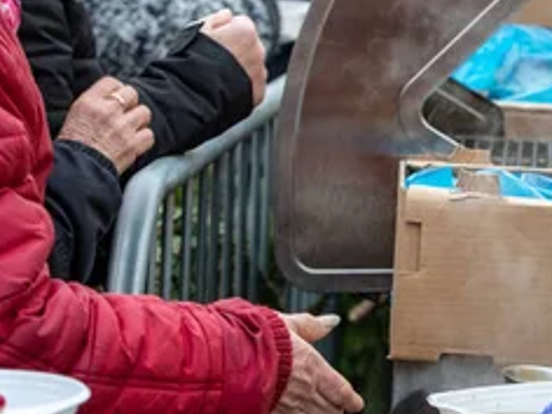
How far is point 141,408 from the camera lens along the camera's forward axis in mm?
2666

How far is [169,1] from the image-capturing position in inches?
185

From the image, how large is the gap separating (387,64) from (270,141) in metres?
0.90

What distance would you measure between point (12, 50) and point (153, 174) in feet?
3.94

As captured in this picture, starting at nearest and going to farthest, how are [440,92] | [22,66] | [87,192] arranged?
[22,66] < [87,192] < [440,92]

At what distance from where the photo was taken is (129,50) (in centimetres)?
466

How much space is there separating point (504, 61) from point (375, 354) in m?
0.86

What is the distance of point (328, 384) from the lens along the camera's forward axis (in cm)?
301

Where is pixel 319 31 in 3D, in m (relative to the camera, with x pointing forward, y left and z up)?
(3.94, -0.08, 0.33)

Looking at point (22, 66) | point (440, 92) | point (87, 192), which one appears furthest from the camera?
point (440, 92)

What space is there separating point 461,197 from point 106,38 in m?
1.29

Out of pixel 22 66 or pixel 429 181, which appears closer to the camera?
pixel 22 66

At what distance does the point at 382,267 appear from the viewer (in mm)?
4156

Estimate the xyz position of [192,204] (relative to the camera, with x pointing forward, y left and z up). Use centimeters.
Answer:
(417, 16, 0)

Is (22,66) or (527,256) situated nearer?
(22,66)

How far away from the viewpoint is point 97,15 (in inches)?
183

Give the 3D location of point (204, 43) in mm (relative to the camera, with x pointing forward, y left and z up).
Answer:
(4152, 138, 319)

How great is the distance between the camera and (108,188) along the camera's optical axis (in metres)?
3.61

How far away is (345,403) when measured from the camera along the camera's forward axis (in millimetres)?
3082

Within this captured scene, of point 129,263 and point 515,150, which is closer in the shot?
point 129,263

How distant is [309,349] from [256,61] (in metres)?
1.35

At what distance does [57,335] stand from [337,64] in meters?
1.55

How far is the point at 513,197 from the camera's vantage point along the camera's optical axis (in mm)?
3710
